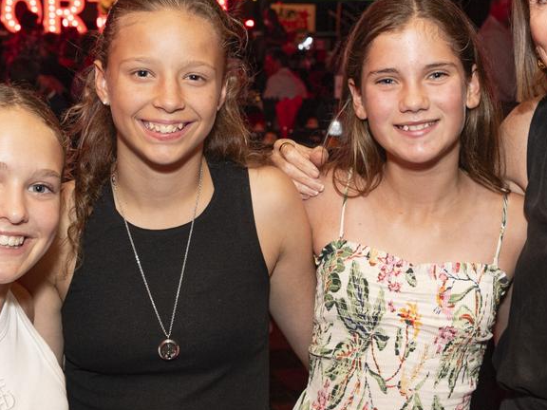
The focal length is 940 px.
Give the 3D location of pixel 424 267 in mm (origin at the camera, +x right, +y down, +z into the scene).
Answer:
(330, 136, 2040)

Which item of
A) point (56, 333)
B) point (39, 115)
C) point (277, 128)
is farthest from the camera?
point (277, 128)

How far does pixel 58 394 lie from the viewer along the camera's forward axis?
1744 millimetres

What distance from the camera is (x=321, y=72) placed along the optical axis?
977 cm

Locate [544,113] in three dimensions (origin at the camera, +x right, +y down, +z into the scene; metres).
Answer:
(0.62, -0.21, 2.11)

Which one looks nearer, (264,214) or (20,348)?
(20,348)

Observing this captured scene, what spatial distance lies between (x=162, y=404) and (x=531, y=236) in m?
0.84

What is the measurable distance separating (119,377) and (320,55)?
11.3 meters

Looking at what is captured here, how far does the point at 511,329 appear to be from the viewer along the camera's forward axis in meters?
2.00

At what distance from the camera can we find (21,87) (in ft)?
5.71

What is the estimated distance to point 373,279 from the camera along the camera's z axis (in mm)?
2051

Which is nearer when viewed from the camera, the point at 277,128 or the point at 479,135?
the point at 479,135

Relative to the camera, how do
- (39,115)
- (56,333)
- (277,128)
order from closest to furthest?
(39,115) → (56,333) → (277,128)

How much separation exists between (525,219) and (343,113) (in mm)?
529

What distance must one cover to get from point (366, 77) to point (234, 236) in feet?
1.51

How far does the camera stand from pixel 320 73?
9651 mm

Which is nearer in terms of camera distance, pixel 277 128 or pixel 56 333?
pixel 56 333

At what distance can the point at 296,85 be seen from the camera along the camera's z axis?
8.50m

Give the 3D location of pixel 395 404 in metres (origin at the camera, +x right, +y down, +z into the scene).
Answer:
(0.26, 0.43, 2.01)

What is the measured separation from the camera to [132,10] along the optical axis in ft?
6.30

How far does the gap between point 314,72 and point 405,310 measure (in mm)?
7949

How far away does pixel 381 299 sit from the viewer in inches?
80.0

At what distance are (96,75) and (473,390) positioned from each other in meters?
1.06
